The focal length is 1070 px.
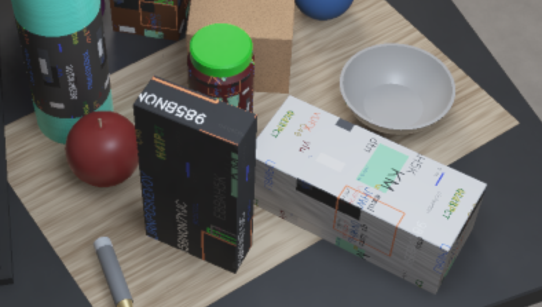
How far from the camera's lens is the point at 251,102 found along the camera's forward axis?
0.999 meters

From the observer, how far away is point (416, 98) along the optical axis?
1.068 meters

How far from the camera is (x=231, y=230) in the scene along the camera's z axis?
0.889 m

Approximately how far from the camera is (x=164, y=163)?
85.9cm

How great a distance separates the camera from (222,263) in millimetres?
938
